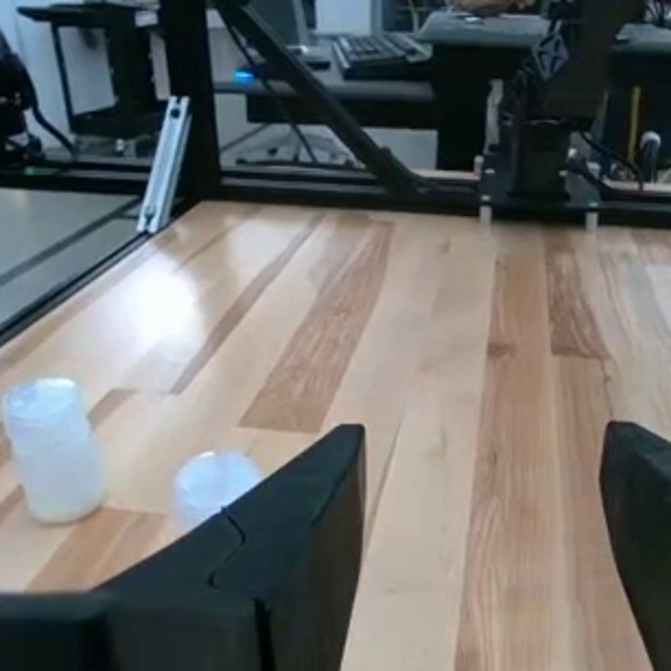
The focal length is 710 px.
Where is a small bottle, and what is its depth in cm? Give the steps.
Location: (57, 464)
Endpoints: (33, 381), (75, 518)
Size in pixels = √((75 - 33)² + (518 - 381)²) = 143 px
Actual size ≈ 6.6 cm
Distance = focal length × actual size / size in pixels = 710 × 6.6 / 143 = 32.8 cm
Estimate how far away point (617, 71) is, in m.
1.300
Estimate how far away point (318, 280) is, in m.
0.586
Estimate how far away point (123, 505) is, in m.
0.337
